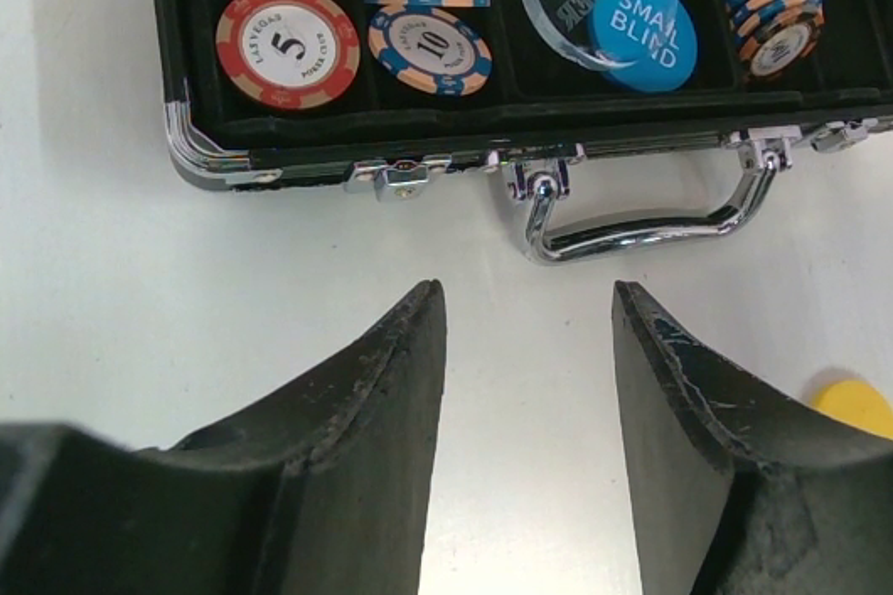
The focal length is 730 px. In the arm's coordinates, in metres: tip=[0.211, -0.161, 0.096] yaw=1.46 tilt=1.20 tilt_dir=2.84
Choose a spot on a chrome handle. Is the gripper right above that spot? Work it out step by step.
Chrome handle: pixel (624, 235)
Where the gripper would land: (407, 338)
Error right in the picture ≈ 0.075 m
Error up in the picture ≈ 0.038 m
Picture right, in the arm's axes = (cos(yaw), sin(yaw)) = (cos(1.46), sin(1.46)) = (0.111, 0.994)
Picture up, in the arm's axes = (-sin(yaw), cos(yaw)) = (-0.994, 0.111)
Move = error right · picture right + error up · picture up = 0.075 · (0.111, 0.994) + 0.038 · (-0.994, 0.111) = (-0.029, 0.079) m
Target = tip + move = (0.211, -0.161) + (-0.029, 0.079) = (0.182, -0.082) m
Distance to move = √((-0.029)² + 0.079²) = 0.084 m
Lined up (within 0.02 m)? 0.084 ≥ 0.02, so no
